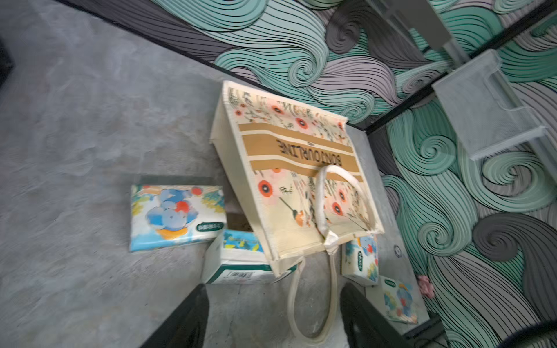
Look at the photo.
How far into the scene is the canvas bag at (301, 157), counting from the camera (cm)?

Roughly 39.0cm from the viewpoint.

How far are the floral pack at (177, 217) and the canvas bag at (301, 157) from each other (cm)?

~24.1cm

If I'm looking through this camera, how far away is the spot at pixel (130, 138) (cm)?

That's 36.1cm.

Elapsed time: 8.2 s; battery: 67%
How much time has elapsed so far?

8.2 s

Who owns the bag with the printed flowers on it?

The photo can't tell us who owns the bag.

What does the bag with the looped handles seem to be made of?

Fabric, probably canvas

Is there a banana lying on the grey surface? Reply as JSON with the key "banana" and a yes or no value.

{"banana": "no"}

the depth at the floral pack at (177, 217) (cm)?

Its depth is about 30.3cm.

